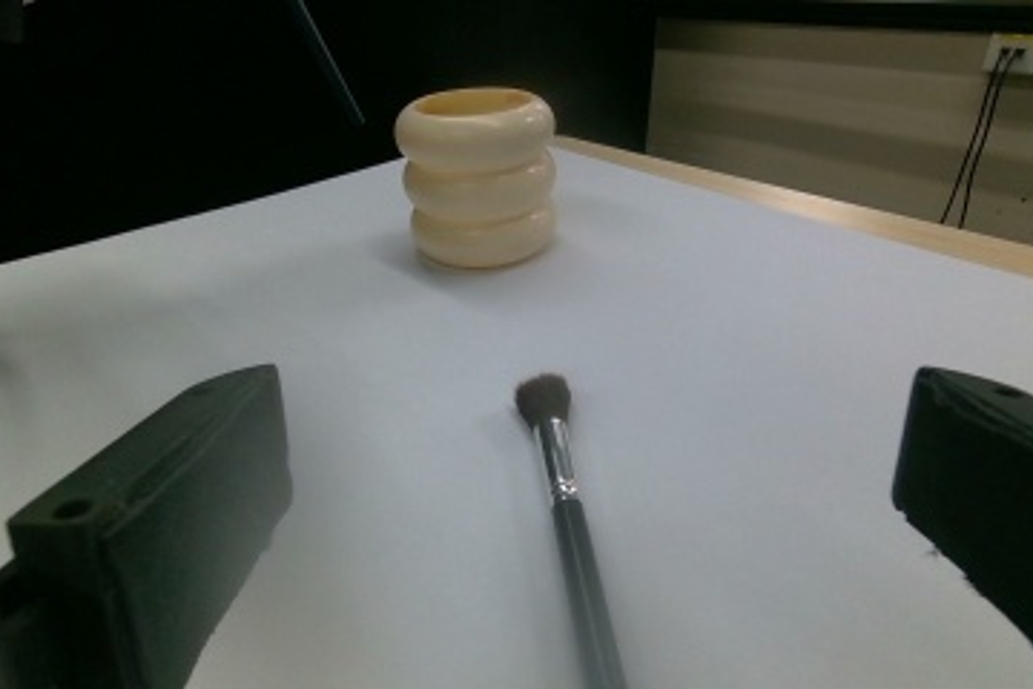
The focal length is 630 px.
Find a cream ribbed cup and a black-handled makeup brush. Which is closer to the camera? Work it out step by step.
Cream ribbed cup: pixel (472, 133), depth ≈ 36.2 cm
Black-handled makeup brush: pixel (543, 394), depth ≈ 27.7 cm
Comparison: 27.7 < 36.2
Answer: black-handled makeup brush
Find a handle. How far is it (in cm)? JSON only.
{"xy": [586, 595], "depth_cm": 19.7}
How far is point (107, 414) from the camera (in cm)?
30.6
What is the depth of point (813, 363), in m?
0.31
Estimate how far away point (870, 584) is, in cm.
20.4
